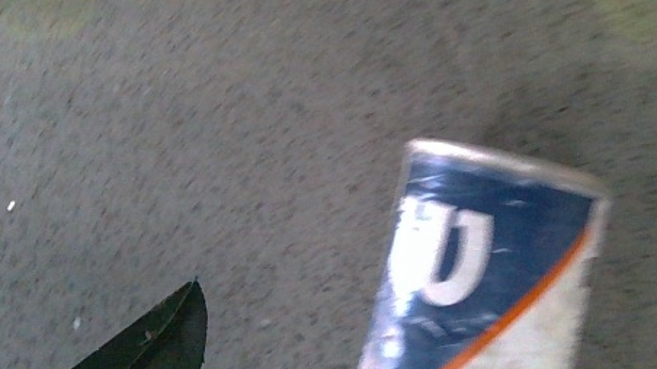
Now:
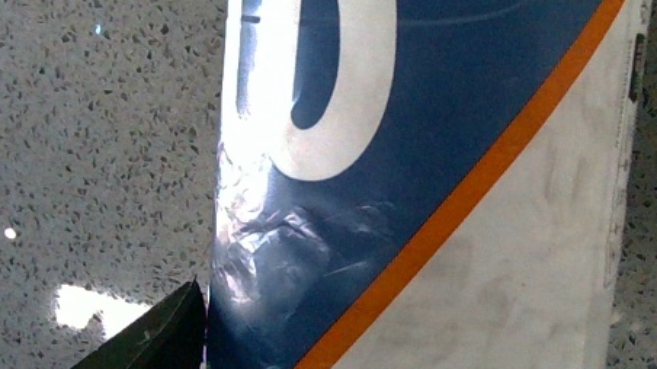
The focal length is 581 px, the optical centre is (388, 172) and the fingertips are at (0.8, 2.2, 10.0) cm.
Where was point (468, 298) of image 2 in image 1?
[500, 368]
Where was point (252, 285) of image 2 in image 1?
[401, 347]
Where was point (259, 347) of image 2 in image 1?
out of view
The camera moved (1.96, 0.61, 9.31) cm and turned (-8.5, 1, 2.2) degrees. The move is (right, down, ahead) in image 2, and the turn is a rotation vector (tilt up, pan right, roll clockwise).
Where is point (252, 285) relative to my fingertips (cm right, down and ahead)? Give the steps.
Match in image 1: (401, 347)
Lens distortion: small
Without the rotation = (401, 347) rotated by (8.5, -1, -2.2) degrees = (395, 256)
Parallax in x = 395 - 252 = 143 px
Pixels from centre = 395 - 388 = 7 px
Depth = (focal length * move right - pixels from centre * move ahead) / parallax = (581 * 1.96 - 7 * 9.31) / 143 = (1138.76 - 65.17) / 143 = 1073.59 / 143 = 7.5 cm
Right of the camera = (x - centre x) * depth / focal length = (252 - 388) * 7.5 / 581 = -1.8 cm
Down from the camera = (y - centre y) * depth / focal length = (285 - 172) * 7.5 / 581 = 1.5 cm
Offset = (right, down, depth) - fingertips = (-1.8, 1.5, 7.5) - (0.8, 2.2, 10.0) = (-2.6, -0.7, -2.5) cm
Is that point where the fingertips would close? no
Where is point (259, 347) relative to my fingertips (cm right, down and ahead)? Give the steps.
Match in image 1: out of view, so can't triangulate
Depth ≈ 8.1 cm
Right of the camera = (x - centre x) * depth / focal length = (259 - 388) * 8.1 / 581 = -1.8 cm
Down from the camera = (y - centre y) * depth / focal length = (347 - 172) * 8.1 / 581 = 2.4 cm
Offset = (right, down, depth) - fingertips = (-1.8, 2.4, 8.1) - (0.8, 2.2, 10.0) = (-2.6, 0.2, -1.9) cm
Is that point where the fingertips would close? maybe
